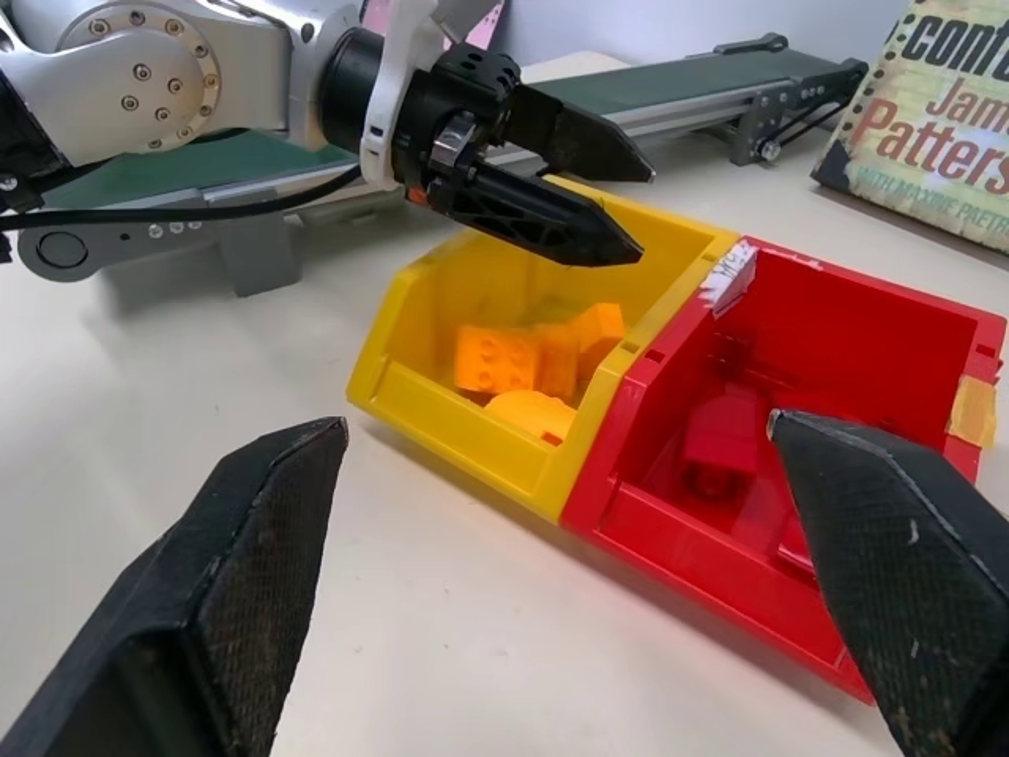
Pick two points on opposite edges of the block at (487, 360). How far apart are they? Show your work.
Actual size ≈ 4.1 cm
Opposite edges: (455, 357), (538, 365)
Size in pixels = sqrt((538 - 455)^2 + (365 - 357)^2) = 83 px
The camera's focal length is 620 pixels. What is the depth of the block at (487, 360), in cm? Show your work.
Distance = focal length * actual size / size in pixels = 620 * 4.1 / 83 = 30.6 cm
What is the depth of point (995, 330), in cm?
25.7
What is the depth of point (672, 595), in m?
0.246
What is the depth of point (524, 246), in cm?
23.9
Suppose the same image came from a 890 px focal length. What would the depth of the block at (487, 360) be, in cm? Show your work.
Distance = focal length * actual size / size in pixels = 890 * 4.1 / 83 = 44.0 cm
